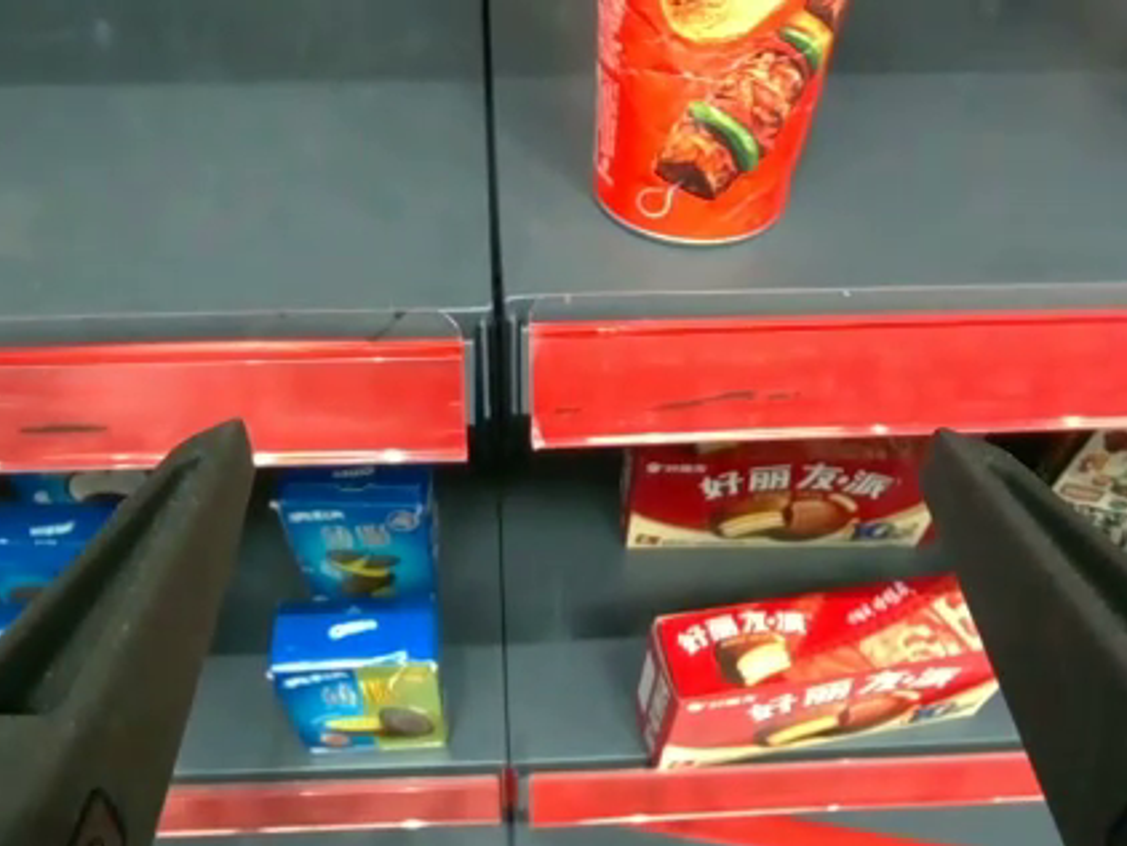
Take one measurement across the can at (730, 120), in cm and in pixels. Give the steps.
Physical span ~ 6.4 cm
Endpoints: (595, 116), (806, 123)
Span in the image = sqrt((806 - 595)**2 + (123 - 116)**2) = 211 px
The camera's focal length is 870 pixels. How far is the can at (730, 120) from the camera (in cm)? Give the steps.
Distance = focal length * physical span / span in the image = 870 * 6.4 / 211 = 26.4 cm
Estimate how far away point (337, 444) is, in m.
0.279
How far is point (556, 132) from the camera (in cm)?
32.9
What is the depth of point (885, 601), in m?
0.565
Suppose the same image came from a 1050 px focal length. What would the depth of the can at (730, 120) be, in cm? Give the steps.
Distance = focal length * physical span / span in the image = 1050 * 6.4 / 211 = 31.8 cm
